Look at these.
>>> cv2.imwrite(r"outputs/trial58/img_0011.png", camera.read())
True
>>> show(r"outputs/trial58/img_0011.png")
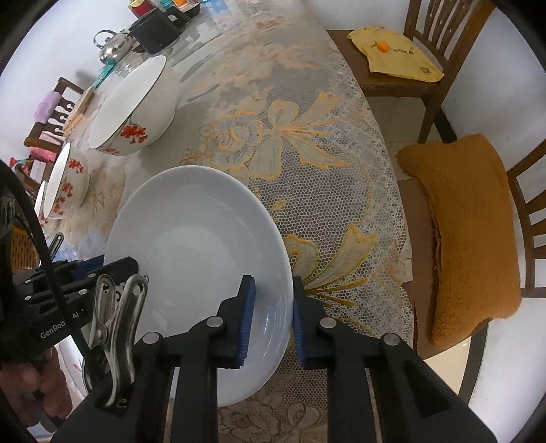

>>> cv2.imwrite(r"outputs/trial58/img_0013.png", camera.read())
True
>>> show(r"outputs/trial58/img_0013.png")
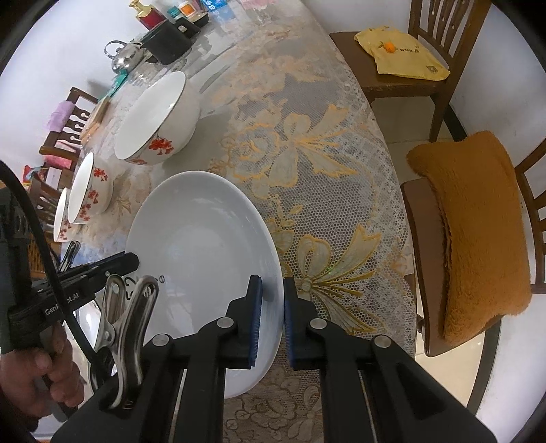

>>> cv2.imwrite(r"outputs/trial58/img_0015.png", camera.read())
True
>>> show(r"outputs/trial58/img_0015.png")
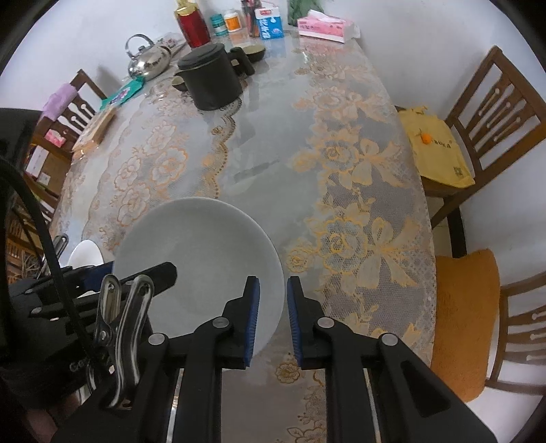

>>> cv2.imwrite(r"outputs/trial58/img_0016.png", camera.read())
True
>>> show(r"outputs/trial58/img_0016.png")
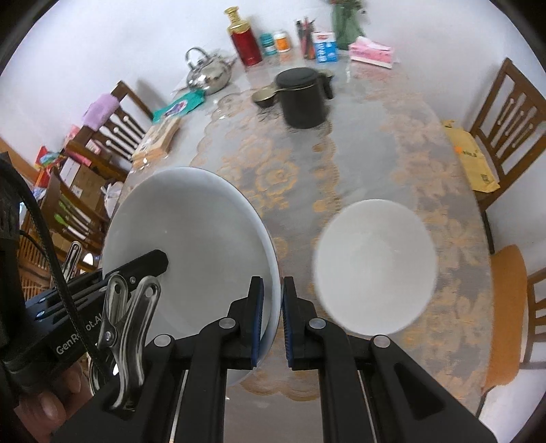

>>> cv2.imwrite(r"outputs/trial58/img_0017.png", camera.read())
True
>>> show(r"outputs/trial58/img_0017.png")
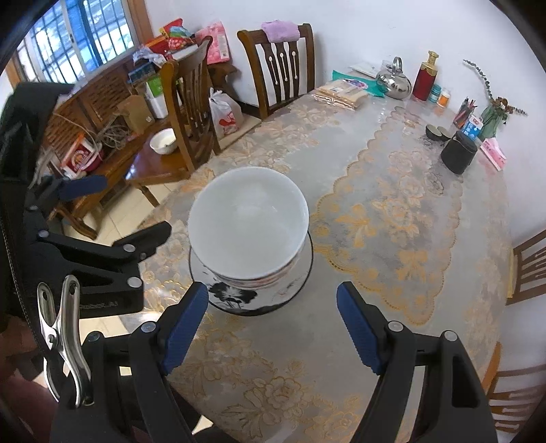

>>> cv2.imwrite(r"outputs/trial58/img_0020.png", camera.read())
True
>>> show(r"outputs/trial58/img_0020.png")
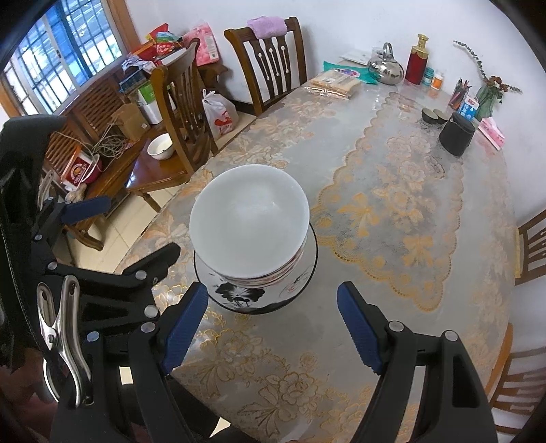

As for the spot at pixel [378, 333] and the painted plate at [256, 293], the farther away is the painted plate at [256, 293].
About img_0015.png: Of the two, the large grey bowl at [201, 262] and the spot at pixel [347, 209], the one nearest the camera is the large grey bowl at [201, 262].
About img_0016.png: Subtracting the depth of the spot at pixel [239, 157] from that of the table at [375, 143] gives -0.063 m.
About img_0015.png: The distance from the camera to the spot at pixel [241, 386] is 0.173 m.
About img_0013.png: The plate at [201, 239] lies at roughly 0.157 m from the camera.
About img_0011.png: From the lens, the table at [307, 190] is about 0.139 m away.
